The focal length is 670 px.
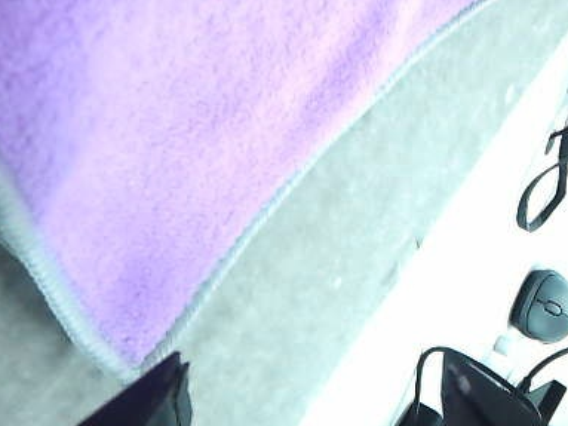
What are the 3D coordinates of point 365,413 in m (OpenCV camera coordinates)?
(0.045, 0.111, 0.374)

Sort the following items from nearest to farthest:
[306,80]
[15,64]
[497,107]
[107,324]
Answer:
[15,64] → [107,324] → [306,80] → [497,107]

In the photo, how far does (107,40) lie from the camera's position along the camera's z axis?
5.25 inches

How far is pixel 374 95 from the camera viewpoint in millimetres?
235

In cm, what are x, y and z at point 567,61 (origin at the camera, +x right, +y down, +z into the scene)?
(18.5, -9.9, 43.5)

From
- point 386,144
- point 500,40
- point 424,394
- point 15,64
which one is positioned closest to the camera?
point 15,64

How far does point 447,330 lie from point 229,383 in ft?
0.738

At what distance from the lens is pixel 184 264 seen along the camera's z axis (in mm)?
182

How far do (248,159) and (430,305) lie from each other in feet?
0.771

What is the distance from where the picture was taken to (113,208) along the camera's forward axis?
0.153m

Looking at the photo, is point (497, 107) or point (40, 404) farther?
point (497, 107)

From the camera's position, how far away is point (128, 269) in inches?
6.50

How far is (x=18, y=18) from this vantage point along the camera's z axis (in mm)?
114

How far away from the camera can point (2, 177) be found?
12.0cm

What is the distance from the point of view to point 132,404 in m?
0.102

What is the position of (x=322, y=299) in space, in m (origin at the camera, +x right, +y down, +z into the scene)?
(0.016, 0.037, 0.285)

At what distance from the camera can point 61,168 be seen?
13.4cm

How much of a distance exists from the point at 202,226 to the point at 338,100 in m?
0.066

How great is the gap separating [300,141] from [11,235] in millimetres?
102

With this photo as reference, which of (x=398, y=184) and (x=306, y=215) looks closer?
(x=306, y=215)

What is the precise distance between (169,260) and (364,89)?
0.093 meters

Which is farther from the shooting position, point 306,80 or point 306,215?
point 306,215

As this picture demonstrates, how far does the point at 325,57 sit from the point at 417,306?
20.8 centimetres
